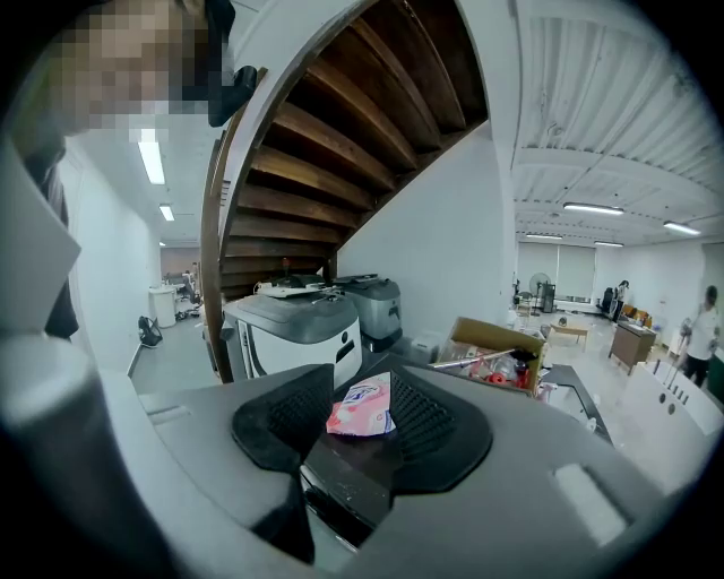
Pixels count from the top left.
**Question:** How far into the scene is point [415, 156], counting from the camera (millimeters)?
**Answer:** 1217 mm.

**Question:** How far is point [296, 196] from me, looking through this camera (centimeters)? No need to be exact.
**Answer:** 117 cm.

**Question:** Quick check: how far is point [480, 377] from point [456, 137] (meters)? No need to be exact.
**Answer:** 1.68 m.

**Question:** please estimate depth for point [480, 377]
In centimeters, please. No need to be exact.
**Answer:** 55 cm.

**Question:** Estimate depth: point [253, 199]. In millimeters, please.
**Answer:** 939 mm.

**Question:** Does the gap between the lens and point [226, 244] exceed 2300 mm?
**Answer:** Nope.

